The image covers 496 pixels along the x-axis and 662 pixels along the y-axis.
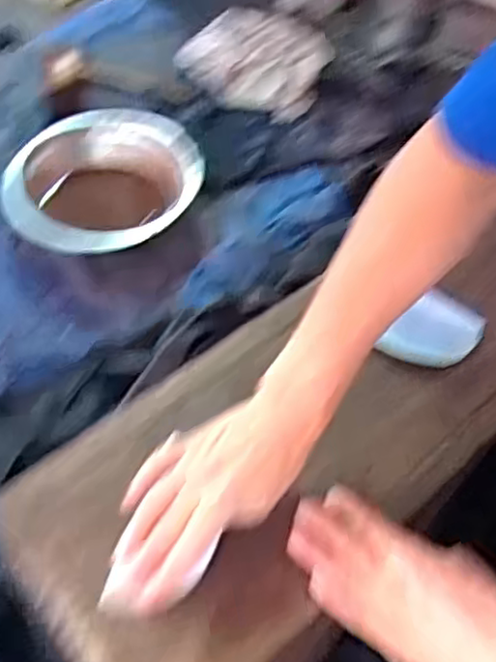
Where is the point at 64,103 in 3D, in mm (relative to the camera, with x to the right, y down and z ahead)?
(-298, -368, 1086)

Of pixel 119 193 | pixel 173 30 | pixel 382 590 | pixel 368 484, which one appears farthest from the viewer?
pixel 173 30

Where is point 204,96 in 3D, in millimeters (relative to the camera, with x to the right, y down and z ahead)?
(-70, -380, 1083)

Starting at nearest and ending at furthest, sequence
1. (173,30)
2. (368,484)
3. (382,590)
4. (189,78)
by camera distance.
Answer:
(382,590), (368,484), (189,78), (173,30)

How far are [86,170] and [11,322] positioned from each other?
0.246 m

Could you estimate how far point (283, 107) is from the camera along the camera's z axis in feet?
3.551

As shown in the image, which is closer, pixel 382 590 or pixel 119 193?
pixel 382 590

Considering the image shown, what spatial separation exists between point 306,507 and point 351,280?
189 mm

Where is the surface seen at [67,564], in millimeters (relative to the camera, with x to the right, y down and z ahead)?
(-130, 168, 509)

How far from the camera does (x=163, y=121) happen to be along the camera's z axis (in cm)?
93.4

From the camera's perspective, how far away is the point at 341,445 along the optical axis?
578mm

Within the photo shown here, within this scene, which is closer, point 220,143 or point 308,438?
point 308,438

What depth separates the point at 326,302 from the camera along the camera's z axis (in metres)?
0.473

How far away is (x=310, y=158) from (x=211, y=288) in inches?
13.13

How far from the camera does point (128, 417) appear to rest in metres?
0.576

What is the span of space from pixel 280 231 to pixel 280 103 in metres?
0.318

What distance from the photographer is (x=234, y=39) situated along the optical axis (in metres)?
1.163

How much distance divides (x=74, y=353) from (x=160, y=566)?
0.357m

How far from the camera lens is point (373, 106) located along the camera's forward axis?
3.624 feet

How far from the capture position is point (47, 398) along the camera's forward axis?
745mm

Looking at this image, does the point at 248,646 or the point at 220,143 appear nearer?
the point at 248,646

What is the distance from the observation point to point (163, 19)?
1303 millimetres

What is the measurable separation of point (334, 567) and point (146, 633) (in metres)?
0.138
